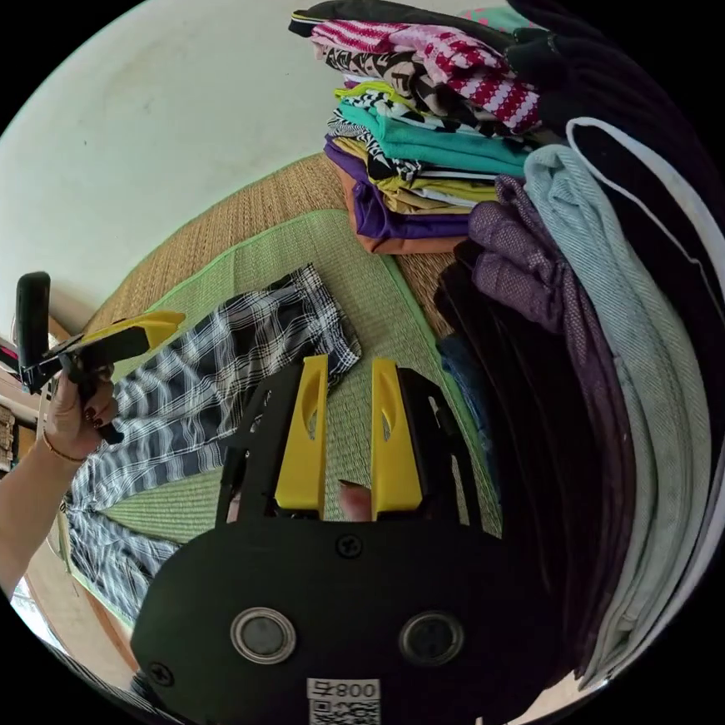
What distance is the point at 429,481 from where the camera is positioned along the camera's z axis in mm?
63

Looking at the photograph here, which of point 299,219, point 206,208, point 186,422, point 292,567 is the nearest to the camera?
point 292,567

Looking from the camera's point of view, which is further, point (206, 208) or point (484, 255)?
point (206, 208)

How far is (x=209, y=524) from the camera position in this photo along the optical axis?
162 mm

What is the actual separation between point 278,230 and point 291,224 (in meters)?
0.02

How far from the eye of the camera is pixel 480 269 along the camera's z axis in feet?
0.28

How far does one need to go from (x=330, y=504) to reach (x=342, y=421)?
2.65 inches

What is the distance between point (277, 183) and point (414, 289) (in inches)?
14.00

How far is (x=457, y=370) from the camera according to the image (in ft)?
0.44

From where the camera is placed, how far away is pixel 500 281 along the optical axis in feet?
0.26

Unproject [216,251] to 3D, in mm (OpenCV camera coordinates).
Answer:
(-227, -174, 296)

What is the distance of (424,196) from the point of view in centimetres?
16.0

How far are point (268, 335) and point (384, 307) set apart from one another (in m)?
0.11

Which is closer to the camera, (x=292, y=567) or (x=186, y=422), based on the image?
(x=292, y=567)

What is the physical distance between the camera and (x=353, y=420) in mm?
169

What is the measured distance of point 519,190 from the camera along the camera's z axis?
0.07m

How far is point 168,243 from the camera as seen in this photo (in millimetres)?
362

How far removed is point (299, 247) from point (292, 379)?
0.708 feet

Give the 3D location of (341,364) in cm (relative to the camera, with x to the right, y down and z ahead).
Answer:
(-1.6, 0.2, 17.8)

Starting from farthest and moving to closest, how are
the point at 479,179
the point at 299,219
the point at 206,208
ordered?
the point at 206,208
the point at 299,219
the point at 479,179

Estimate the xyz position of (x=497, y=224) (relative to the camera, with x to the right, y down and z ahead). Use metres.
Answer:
(0.051, -0.052, 0.070)

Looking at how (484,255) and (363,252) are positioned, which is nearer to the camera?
(484,255)

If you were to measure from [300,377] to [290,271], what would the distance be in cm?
18.4
